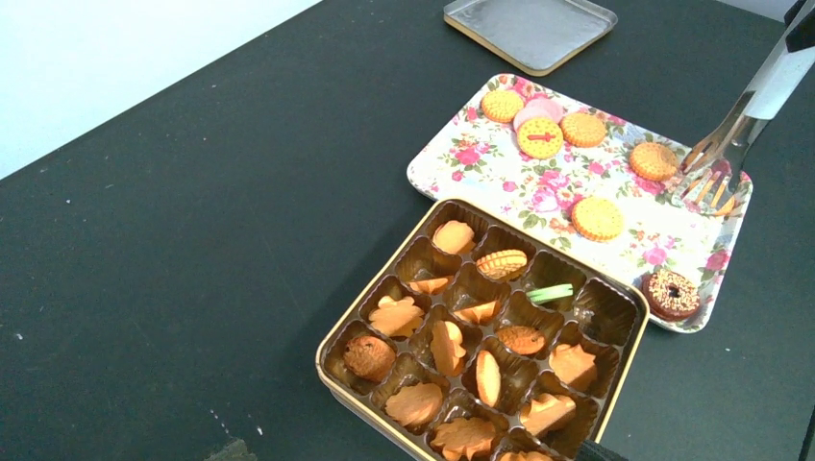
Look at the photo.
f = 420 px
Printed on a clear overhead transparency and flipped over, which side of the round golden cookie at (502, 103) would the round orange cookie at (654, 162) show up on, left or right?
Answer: left
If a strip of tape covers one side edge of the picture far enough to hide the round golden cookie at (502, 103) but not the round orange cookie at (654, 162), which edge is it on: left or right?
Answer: left
